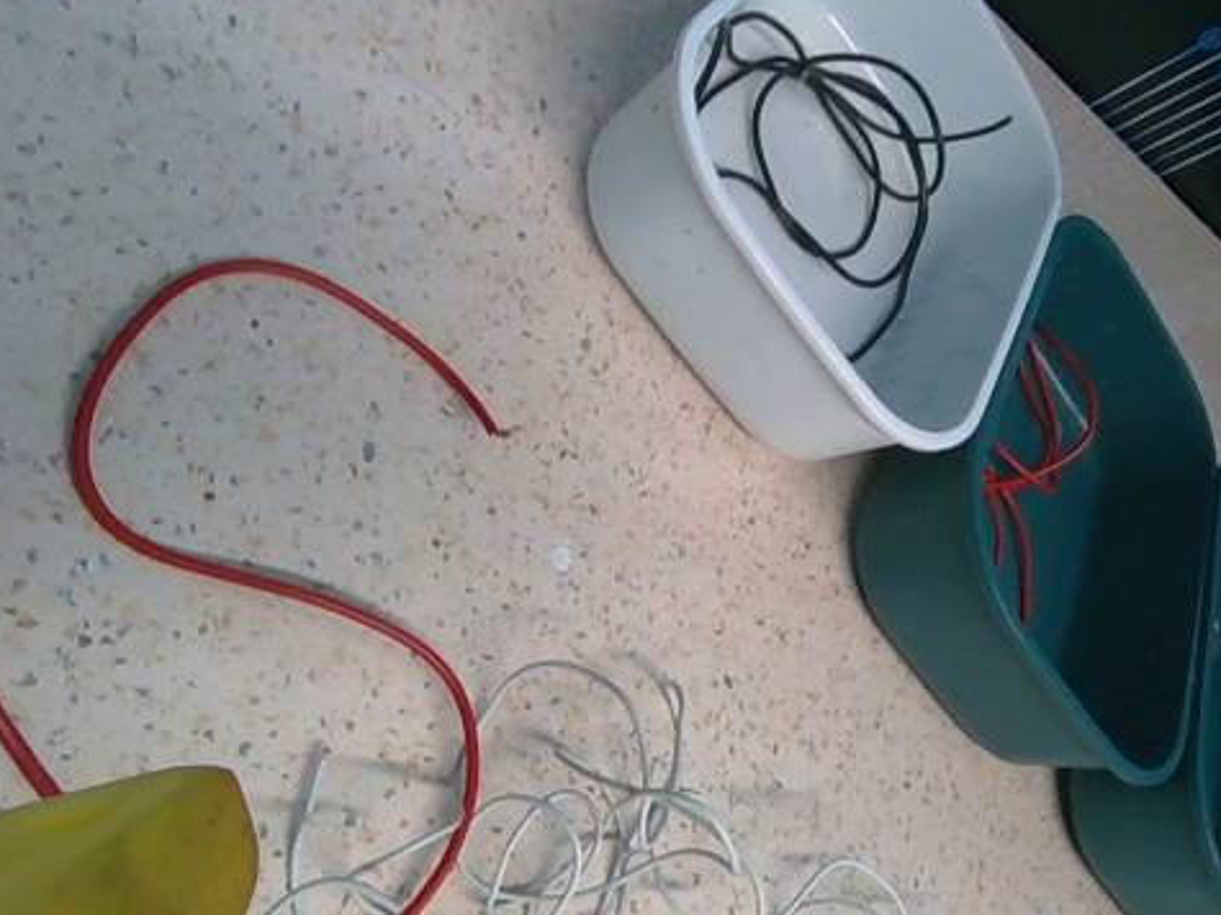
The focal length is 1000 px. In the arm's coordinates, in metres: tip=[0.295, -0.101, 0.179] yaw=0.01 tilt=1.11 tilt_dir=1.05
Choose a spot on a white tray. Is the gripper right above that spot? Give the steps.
White tray: pixel (682, 232)
Going straight down, the gripper lands at: (164, 856)
Error right in the picture ≈ 0.091 m
Error up in the picture ≈ 0.176 m
Picture right, in the arm's axes = (cos(yaw), sin(yaw)) = (cos(0.01), sin(0.01)) = (1.000, 0.010)
Picture up, in the arm's axes = (-sin(yaw), cos(yaw)) = (-0.010, 1.000)
Move = error right × picture right + error up × picture up = 0.091 × (1.000, 0.010) + 0.176 × (-0.010, 1.000) = (0.089, 0.177) m
Target = tip + move = (0.295, -0.101) + (0.089, 0.177) = (0.384, 0.076) m
Distance to move = √(0.089² + 0.177²) = 0.198 m
Lined up (within 0.02 m)? 0.198 ≥ 0.02, so no
